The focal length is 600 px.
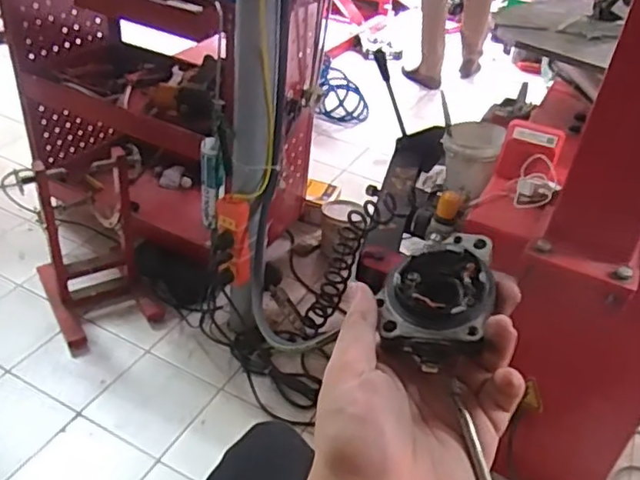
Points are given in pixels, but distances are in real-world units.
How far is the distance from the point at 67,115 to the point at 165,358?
0.852m

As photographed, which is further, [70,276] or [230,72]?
[70,276]

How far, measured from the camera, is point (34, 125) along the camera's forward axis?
170.5 cm

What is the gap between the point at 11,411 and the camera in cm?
120.8

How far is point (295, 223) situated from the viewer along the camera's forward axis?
1.822 metres

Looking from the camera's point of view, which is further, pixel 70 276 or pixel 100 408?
pixel 70 276

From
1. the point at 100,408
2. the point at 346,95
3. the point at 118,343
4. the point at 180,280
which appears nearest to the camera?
the point at 100,408

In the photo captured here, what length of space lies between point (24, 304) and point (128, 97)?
596 mm

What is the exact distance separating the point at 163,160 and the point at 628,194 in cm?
143.8

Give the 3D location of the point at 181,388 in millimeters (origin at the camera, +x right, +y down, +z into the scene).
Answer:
(-297, 320, 1291)

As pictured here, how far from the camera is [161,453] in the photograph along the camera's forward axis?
1168mm

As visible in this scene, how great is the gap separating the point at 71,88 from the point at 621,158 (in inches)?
59.67

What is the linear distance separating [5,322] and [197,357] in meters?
0.474

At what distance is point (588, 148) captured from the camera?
2.629 feet

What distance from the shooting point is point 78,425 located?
120.4cm

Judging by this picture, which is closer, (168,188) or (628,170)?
(628,170)

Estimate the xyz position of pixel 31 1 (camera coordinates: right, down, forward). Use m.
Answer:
(-0.738, -0.610, 1.538)

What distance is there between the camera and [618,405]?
997mm

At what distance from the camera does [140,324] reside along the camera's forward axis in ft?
4.769

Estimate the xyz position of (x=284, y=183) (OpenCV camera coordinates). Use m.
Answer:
(-0.094, -0.149, 1.583)

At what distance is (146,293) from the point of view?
1542 millimetres

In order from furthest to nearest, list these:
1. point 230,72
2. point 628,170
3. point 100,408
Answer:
point 100,408 > point 230,72 > point 628,170

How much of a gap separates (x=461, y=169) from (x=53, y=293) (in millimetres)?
1000
